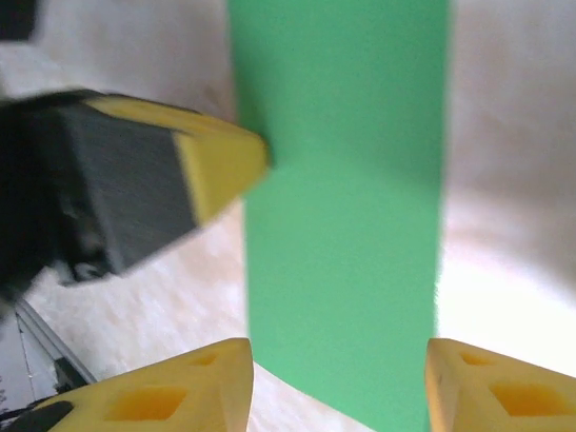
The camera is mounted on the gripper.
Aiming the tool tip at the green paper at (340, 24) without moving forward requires 0.1 cm right and 6.6 cm up.
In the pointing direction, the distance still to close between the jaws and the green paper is 7.8 cm.
